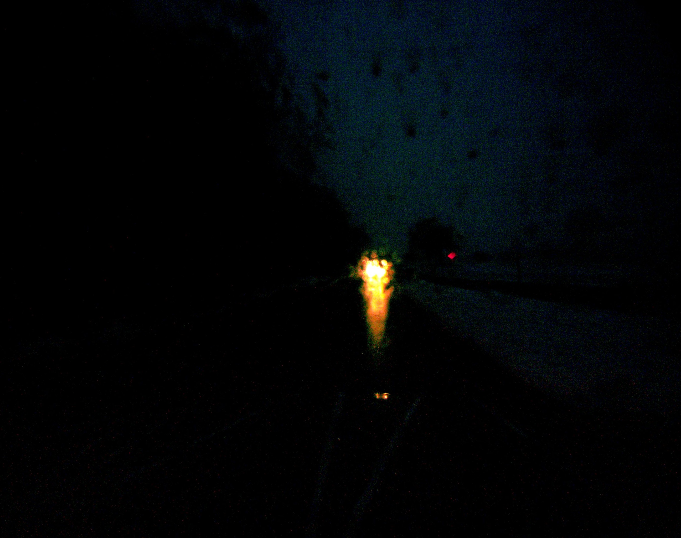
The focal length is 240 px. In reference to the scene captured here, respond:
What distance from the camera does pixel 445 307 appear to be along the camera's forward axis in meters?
8.10

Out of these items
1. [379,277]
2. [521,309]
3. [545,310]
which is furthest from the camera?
[379,277]

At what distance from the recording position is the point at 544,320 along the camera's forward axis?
18.8 ft

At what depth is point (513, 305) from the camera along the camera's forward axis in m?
7.72

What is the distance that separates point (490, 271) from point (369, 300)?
65.0 feet

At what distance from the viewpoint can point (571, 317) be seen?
5831 millimetres

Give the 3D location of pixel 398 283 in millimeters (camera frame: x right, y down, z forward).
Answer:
(5031, 1017, 21357)

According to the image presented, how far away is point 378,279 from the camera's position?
27.4 m

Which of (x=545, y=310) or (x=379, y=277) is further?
(x=379, y=277)

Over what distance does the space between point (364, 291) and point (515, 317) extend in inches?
400

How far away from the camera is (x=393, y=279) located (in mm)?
26663

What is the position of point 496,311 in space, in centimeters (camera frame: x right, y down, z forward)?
(459, 118, 711)

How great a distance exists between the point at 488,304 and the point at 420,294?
3.93 meters

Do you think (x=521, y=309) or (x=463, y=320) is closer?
(x=463, y=320)

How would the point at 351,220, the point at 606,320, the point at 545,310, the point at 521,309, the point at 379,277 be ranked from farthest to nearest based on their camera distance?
the point at 351,220
the point at 379,277
the point at 521,309
the point at 545,310
the point at 606,320

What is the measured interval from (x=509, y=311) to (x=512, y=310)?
73 millimetres

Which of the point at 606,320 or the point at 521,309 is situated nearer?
the point at 606,320

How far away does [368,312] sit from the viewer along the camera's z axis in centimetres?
890

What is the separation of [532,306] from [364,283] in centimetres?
1571

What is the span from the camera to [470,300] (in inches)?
364

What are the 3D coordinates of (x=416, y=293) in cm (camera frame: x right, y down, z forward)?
(387, 114, 1250)

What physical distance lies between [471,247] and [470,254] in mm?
689

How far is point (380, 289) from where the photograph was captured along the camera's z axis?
54.8 feet
